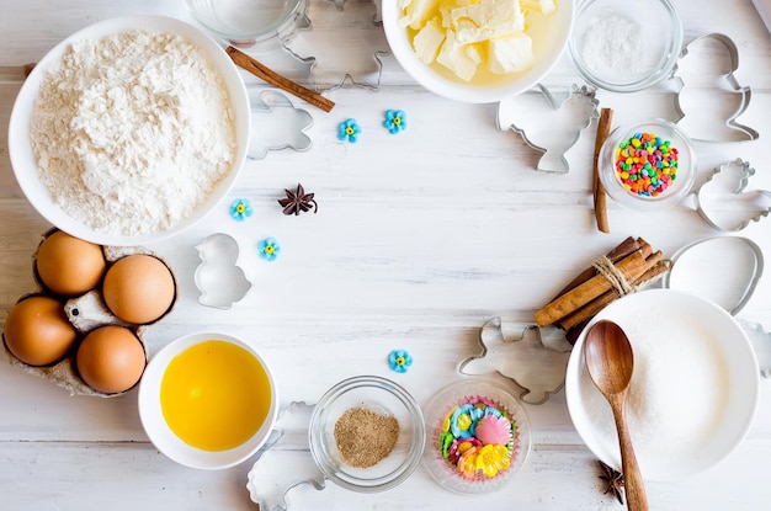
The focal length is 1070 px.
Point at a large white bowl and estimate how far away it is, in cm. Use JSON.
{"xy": [28, 100], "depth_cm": 67.1}
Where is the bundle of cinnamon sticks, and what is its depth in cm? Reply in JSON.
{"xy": [602, 286], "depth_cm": 69.6}
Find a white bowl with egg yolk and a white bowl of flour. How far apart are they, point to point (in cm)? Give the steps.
White bowl with egg yolk: pixel (208, 400), depth ≈ 70.4 cm
White bowl of flour: pixel (129, 129), depth ≈ 65.2 cm
Gap in the image plane ≈ 17.7 cm
Depth gap = 70.4 − 65.2 = 5.2 cm
Straight-line distance = √(gap in the image plane² + depth gap²) = √(17.7² + 5.2²) = 18.4 cm
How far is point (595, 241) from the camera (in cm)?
72.0
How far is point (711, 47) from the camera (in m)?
0.722
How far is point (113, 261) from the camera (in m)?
0.683
